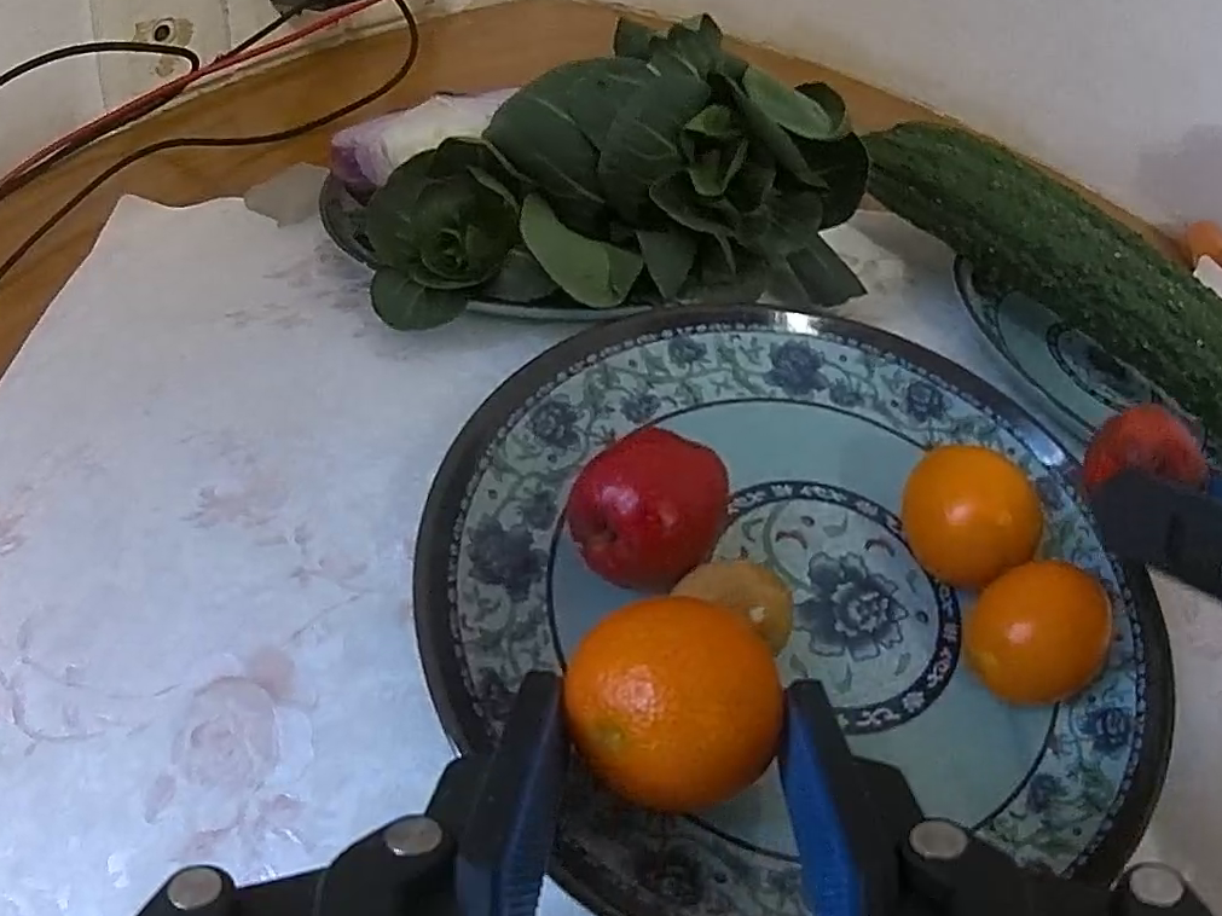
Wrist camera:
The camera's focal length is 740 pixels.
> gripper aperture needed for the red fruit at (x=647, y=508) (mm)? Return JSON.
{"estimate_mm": 29}
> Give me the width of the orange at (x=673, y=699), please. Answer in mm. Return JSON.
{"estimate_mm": 33}
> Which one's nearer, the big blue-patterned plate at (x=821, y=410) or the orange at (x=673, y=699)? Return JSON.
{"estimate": "orange"}
